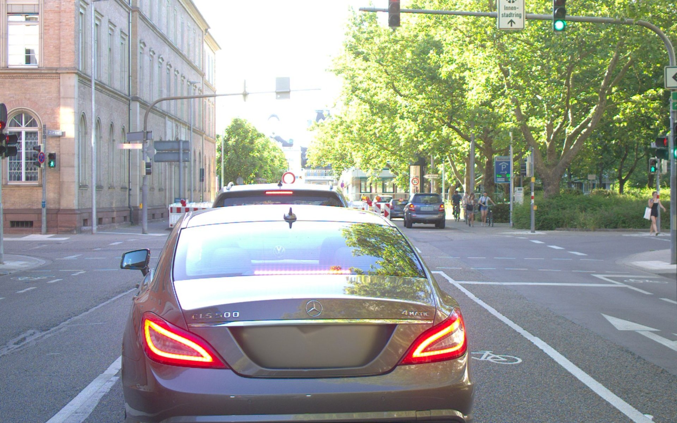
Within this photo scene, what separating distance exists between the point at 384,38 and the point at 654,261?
43998 mm

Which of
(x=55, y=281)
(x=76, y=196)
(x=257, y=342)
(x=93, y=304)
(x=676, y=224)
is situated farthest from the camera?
(x=676, y=224)

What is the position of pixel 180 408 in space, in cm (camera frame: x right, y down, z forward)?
(-72, 92, 558)

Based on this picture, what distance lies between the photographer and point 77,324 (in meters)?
14.2

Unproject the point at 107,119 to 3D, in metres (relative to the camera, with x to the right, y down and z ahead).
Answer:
(-9.21, -3.52, 48.63)

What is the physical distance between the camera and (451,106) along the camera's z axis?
73815 millimetres

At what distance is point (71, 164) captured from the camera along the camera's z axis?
145 ft

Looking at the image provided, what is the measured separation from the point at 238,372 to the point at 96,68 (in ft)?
140

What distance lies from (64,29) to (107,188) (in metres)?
6.01

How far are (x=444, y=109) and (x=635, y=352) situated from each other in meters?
57.4

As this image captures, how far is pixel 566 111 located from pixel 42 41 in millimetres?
22331

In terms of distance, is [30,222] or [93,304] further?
[30,222]

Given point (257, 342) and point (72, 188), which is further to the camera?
point (72, 188)

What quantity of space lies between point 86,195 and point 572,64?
62.0 ft

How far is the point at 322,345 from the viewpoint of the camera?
18.7ft

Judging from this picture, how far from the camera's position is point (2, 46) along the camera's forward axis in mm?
44321

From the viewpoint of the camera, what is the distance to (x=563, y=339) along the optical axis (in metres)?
12.9

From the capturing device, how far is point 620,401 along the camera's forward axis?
29.9ft

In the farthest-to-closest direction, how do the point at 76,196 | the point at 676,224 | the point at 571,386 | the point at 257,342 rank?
the point at 676,224, the point at 76,196, the point at 571,386, the point at 257,342

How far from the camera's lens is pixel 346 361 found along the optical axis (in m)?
5.77

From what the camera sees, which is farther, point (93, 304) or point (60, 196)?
point (60, 196)

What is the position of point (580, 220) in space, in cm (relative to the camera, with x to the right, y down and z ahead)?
(1013, 53, 5013)

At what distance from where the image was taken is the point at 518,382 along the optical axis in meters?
9.81
